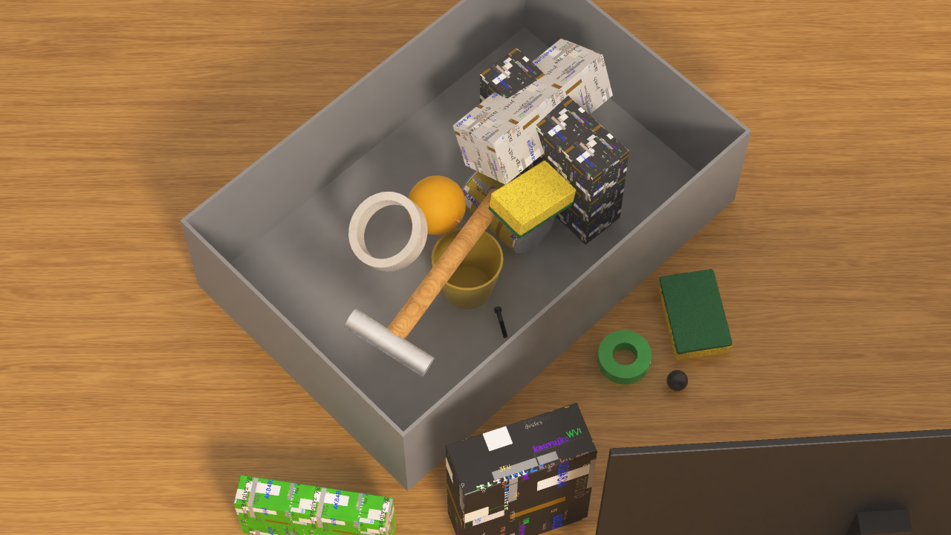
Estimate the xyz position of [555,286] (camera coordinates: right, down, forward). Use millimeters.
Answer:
(104, 25, 2402)

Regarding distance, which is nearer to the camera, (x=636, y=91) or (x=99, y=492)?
(x=99, y=492)

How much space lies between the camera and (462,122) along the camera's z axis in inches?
91.55

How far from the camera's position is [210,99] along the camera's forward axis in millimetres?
2543

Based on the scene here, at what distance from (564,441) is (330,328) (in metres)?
0.431

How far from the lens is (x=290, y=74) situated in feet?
8.409

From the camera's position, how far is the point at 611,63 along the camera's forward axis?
2.472m

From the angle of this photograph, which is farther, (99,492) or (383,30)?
(383,30)

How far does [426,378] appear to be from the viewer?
2.338m

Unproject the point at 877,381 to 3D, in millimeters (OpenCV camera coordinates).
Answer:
(510, 145, 2340)

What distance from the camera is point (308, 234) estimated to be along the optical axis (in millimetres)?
2438

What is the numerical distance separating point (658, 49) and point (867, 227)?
15.37 inches

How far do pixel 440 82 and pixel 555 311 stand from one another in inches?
17.70

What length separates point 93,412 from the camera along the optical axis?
2.319 metres

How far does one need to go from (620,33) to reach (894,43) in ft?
1.450

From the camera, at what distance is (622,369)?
232.7cm

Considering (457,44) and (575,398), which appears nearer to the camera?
(575,398)
